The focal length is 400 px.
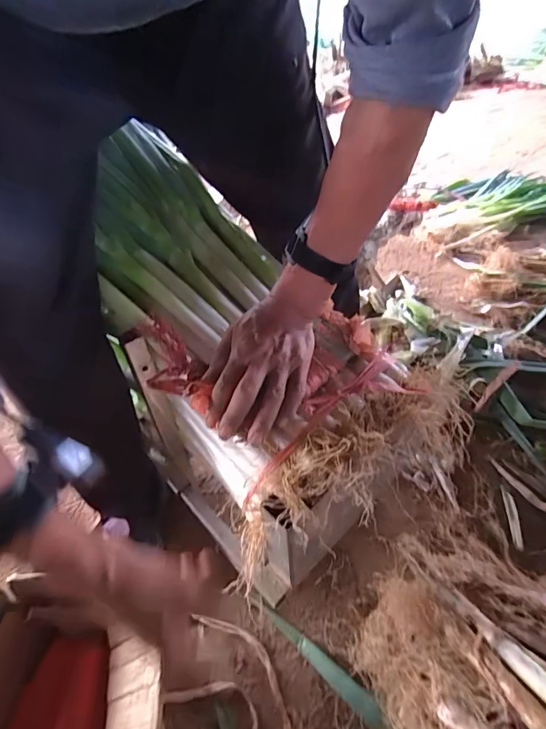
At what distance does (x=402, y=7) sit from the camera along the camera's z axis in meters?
0.248

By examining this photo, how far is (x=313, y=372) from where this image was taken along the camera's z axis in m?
0.466

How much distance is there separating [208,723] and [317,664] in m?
0.171

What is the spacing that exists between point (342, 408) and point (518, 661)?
0.348m

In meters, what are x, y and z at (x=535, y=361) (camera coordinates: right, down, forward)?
(0.664, -0.007, 1.002)

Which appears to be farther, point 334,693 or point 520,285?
point 520,285

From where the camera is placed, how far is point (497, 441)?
2.936ft

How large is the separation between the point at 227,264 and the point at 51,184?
0.804 ft

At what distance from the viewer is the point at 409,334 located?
1.160 metres

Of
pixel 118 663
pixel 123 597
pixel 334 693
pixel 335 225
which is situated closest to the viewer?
pixel 123 597

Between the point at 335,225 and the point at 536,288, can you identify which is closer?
the point at 335,225

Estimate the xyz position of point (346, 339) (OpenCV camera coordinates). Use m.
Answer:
(0.094, -0.031, 0.506)

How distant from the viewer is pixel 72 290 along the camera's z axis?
452 millimetres

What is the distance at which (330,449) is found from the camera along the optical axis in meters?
0.402

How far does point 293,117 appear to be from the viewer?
53.6cm

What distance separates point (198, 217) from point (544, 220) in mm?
1864

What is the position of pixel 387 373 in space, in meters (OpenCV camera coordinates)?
(0.143, 0.011, 0.495)

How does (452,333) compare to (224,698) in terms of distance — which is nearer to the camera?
(224,698)

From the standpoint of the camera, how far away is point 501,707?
16.63 inches

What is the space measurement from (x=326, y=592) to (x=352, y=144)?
66.8cm

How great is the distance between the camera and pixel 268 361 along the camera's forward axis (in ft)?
1.408

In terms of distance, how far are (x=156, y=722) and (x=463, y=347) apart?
0.971 metres

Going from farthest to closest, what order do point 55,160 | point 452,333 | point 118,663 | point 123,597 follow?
point 452,333 > point 118,663 > point 55,160 > point 123,597
